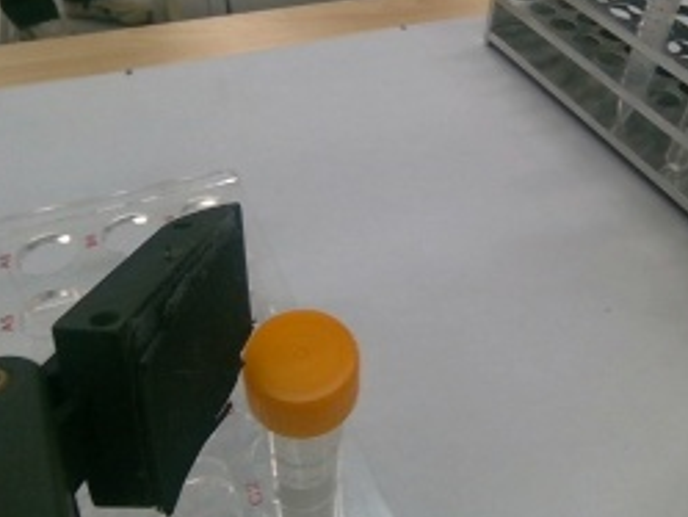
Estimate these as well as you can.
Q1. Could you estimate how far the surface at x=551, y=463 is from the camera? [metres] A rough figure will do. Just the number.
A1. 0.22

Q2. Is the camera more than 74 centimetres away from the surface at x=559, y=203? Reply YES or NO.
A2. NO

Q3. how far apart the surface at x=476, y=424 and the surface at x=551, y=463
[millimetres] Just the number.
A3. 31

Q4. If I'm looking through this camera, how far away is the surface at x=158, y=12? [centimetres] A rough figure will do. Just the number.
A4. 193

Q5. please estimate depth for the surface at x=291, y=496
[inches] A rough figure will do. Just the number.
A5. 5

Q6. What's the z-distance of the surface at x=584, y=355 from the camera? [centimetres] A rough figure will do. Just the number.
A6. 25

